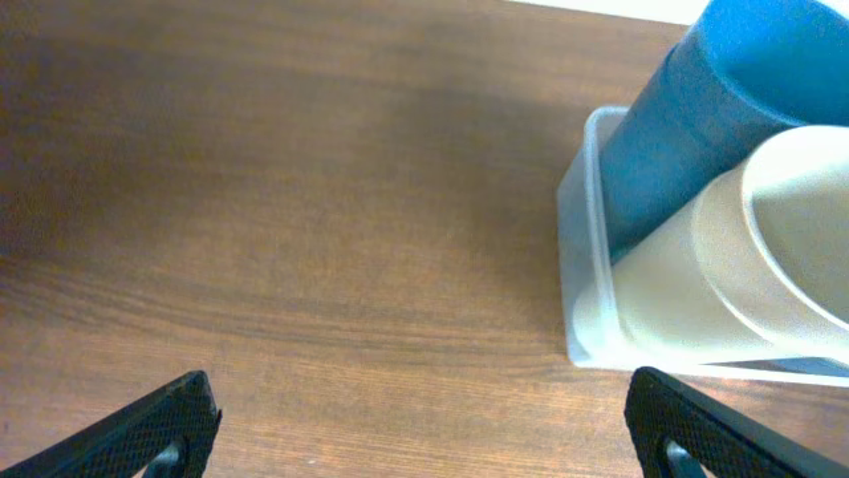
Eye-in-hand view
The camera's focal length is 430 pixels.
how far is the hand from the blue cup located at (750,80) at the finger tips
about 28.7cm
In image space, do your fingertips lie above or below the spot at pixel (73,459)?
above
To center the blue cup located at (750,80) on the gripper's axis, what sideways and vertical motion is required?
right: 19.7cm, up: 4.5cm
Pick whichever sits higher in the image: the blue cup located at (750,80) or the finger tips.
the blue cup located at (750,80)
